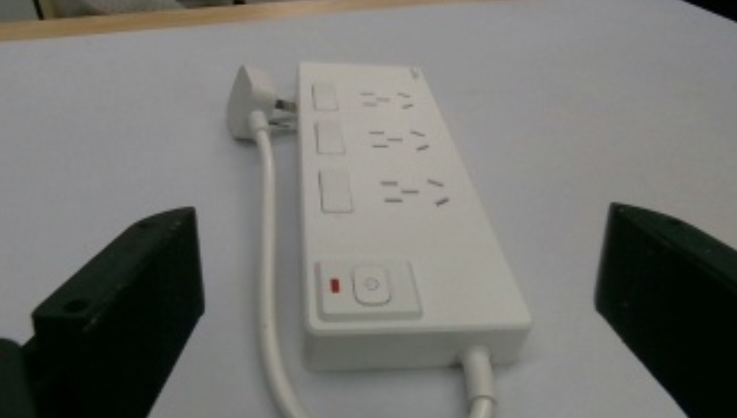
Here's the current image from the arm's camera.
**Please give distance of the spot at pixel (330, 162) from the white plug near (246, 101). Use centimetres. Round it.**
7 centimetres

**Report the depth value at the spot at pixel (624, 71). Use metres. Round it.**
0.44 metres

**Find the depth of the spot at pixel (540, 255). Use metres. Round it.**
0.25 metres

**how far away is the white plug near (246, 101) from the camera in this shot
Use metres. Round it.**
0.27 metres

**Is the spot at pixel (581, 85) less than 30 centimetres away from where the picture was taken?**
no

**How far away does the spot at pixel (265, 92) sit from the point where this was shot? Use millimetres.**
274 millimetres

